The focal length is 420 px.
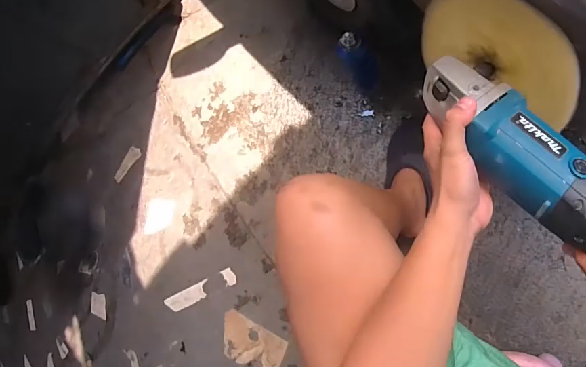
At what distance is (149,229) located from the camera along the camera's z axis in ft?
3.775

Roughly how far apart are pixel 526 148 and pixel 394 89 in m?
0.572

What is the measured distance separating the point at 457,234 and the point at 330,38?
2.607 feet

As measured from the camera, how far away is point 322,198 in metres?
0.435

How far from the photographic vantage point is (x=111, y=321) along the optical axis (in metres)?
1.195

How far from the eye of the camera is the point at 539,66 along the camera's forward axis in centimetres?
39.8

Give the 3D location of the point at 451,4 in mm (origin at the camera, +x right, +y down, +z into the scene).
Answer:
(181, -228, 462)

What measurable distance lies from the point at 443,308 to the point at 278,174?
677 mm

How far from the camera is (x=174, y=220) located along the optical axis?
3.681ft

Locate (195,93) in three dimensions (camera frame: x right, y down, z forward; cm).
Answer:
(-29.7, -25.6, 118.3)

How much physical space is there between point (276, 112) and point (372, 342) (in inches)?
30.08

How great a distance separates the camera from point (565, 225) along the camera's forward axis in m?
0.341

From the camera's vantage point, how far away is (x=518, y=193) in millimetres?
379

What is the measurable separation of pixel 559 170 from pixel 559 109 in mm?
114

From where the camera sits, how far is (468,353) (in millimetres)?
441

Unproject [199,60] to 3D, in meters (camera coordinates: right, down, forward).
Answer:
(-0.298, -0.358, 1.197)

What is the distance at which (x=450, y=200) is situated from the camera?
386mm
